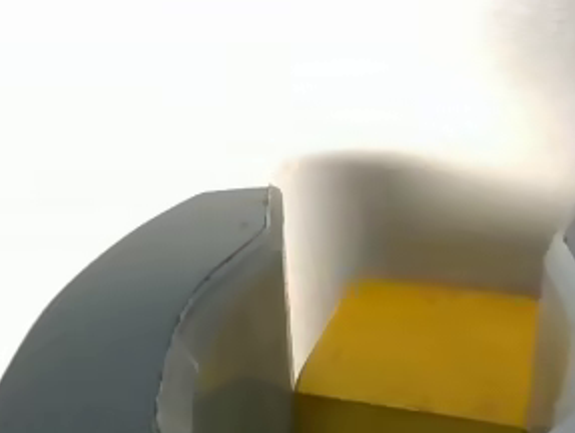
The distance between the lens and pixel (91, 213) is 204 mm.
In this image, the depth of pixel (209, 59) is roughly 176 mm.
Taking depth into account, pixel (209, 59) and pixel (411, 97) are 46 mm apart.
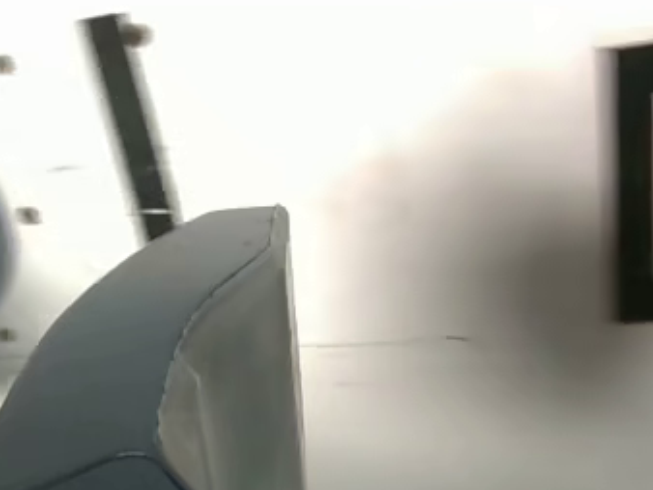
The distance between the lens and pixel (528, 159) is 284 mm.
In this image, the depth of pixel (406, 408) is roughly 335 mm.
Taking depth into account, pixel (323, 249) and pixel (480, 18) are 107 mm apart.
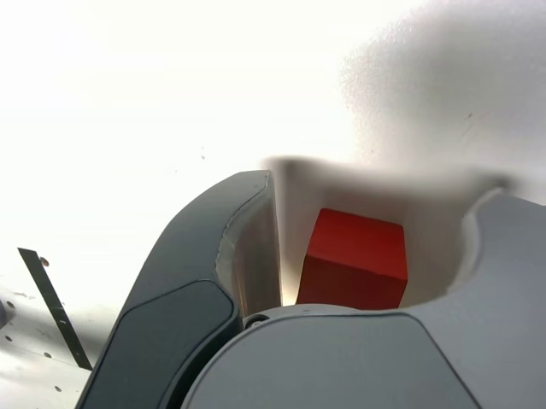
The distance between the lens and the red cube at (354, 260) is 130 mm.
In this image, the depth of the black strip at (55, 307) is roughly 293 mm.
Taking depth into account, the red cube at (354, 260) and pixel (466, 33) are 90 mm apart.
